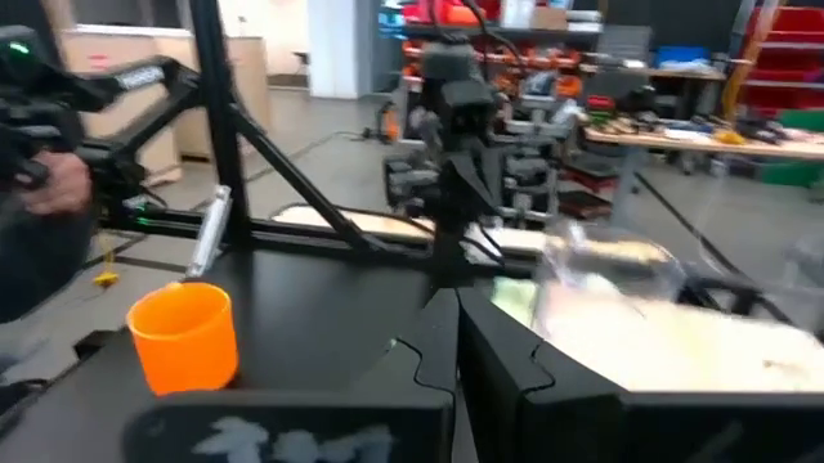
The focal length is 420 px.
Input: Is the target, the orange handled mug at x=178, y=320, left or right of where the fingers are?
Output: Left.
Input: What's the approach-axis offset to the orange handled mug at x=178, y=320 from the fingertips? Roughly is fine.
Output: 27 centimetres.
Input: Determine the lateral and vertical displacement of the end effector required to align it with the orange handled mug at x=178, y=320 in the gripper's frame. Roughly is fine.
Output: 26 centimetres left; 18 centimetres down.
